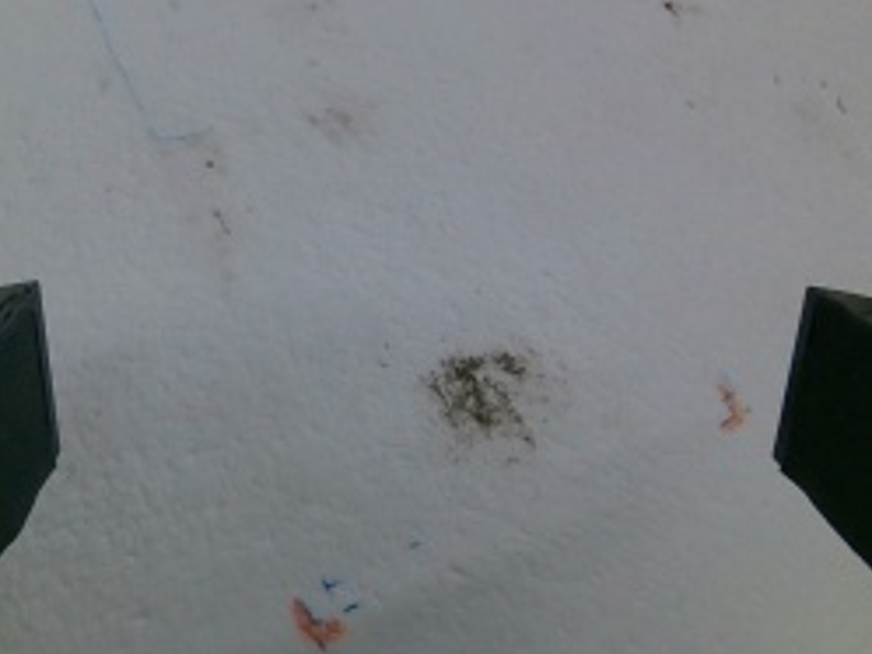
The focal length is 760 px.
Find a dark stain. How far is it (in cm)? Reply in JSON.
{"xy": [478, 382], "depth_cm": 15.2}
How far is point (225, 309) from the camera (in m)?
0.150
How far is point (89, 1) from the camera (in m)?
0.188
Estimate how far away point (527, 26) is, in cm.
21.8
